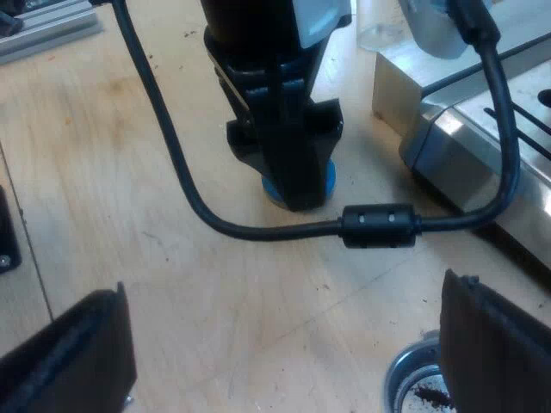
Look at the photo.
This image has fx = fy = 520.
Give the depth of the metal holder at x=405, y=379 relative to the camera. Measure in inches. Just the number. 9.9
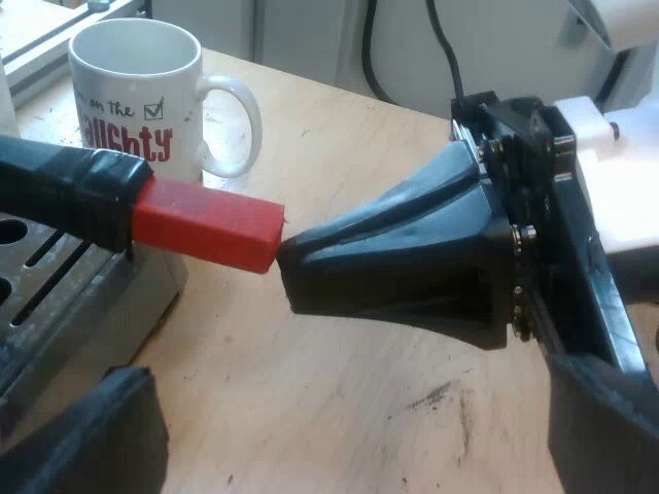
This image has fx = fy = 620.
Give the depth of point x=431, y=201 relative to the camera. Measure in inches. Just the number. 8.0
